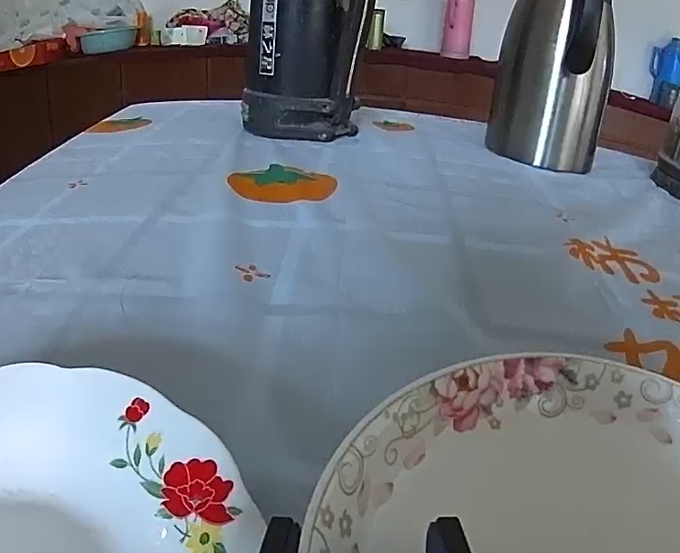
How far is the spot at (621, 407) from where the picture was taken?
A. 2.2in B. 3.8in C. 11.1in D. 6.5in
D
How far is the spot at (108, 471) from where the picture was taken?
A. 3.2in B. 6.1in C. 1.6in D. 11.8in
B
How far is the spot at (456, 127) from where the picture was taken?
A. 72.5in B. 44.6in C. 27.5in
C
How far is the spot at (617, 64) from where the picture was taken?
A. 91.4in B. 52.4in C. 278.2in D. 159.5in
A
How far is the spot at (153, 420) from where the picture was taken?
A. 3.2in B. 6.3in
B
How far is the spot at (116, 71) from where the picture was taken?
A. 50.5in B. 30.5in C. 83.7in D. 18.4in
C
